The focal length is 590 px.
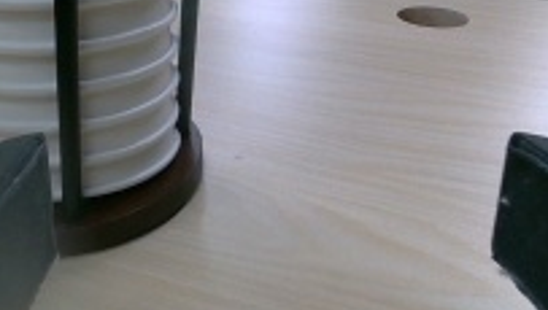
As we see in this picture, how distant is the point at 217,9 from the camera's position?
1.447 ft

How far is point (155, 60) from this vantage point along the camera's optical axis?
0.649ft

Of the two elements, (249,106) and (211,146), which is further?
(249,106)

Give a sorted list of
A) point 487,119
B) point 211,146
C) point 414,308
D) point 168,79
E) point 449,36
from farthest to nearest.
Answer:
point 449,36
point 487,119
point 211,146
point 168,79
point 414,308

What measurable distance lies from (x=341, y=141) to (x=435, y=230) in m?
0.07

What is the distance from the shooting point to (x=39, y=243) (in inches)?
3.63

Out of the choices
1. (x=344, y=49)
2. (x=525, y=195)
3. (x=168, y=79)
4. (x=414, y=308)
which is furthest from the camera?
(x=344, y=49)

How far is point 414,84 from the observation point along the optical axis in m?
0.33

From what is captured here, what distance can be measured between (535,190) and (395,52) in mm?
291

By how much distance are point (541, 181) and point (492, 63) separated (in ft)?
0.94

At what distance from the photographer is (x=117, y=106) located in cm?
19.1

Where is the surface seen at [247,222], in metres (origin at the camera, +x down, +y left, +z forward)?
(0.025, 0.010, 0.219)

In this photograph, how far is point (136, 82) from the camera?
19.3 centimetres

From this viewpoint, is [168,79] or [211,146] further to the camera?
[211,146]

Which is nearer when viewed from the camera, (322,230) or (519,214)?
(519,214)

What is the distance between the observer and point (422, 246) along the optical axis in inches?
8.31

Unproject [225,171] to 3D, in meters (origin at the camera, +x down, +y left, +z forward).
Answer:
(0.007, 0.021, 0.248)

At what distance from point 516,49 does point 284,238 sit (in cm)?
24.3

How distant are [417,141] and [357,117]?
33mm

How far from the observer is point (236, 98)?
0.31 metres

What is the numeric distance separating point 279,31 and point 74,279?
255 millimetres

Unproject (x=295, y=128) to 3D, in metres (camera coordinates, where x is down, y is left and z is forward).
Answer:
(-0.013, -0.010, 0.283)

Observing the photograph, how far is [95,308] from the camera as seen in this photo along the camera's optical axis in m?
0.18
